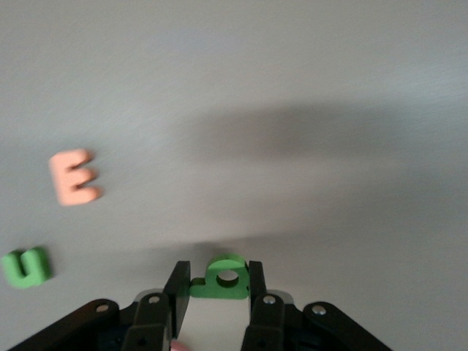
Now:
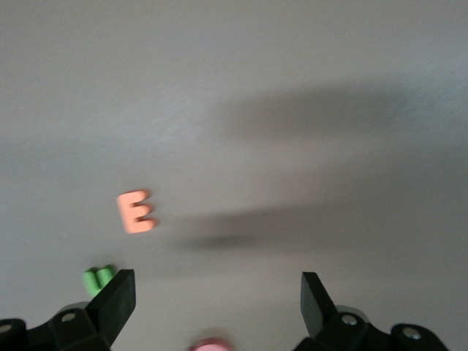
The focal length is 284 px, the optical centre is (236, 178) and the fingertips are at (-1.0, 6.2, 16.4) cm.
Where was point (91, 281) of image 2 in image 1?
[12, 267]
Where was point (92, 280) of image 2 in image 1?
[14, 265]
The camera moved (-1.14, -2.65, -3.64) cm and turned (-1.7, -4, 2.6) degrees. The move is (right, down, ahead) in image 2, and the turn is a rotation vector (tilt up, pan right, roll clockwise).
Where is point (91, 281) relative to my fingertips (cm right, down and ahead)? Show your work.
Match in image 1: (12, 267)
Lens distortion: small
Corrected for the turn = (12, 267) rotated by (1.7, 4, -2.6) degrees = (48, 263)
Parallax in x = 48 − 91 = -43 px
Pixels from centre = 48 − 236 = -188 px
Depth = (focal length × move right − pixels from centre × move ahead) ÷ parallax = (284 × (-1.14) − (-188) × (-3.64)) ÷ (-43) = (-323.76 − 684.32) ÷ (-43) = -1008.08 ÷ (-43) = 23.4 cm
Right of the camera = (x − centre x) × depth ÷ focal length = (91 − 236) × 23.4 ÷ 284 = -11.9 cm
Down from the camera = (y − centre y) × depth ÷ focal length = (281 − 178) × 23.4 ÷ 284 = 8.5 cm
Offset = (right, down, depth) − fingertips = (-11.9, 8.5, 23.4) − (-1.0, 6.2, 16.4) = (-10.9, 2.3, 7.0) cm
Would closing now pinch that exact spot? no
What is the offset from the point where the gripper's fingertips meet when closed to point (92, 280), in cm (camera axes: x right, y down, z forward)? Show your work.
Match in image 1: (14, 265)
Lens distortion: small
Corrected for the turn = (14, 265) rotated by (1.7, 4, -2.6) degrees = (50, 261)
Parallax in x = 50 − 92 = -42 px
Pixels from centre = 50 − 236 = -186 px
Depth = (focal length × move right − pixels from centre × move ahead) ÷ parallax = (284 × (-1.14) − (-186) × (-3.64)) ÷ (-42) = (-323.76 − 677.04) ÷ (-42) = -1000.8 ÷ (-42) = 23.8 cm
Right of the camera = (x − centre x) × depth ÷ focal length = (92 − 236) × 23.8 ÷ 284 = -12.1 cm
Down from the camera = (y − centre y) × depth ÷ focal length = (280 − 178) × 23.8 ÷ 284 = 8.5 cm
Offset = (right, down, depth) − fingertips = (-12.1, 8.5, 23.8) − (-1.0, 6.2, 16.4) = (-11.1, 2.3, 7.4) cm
Would closing now pinch that exact spot? no
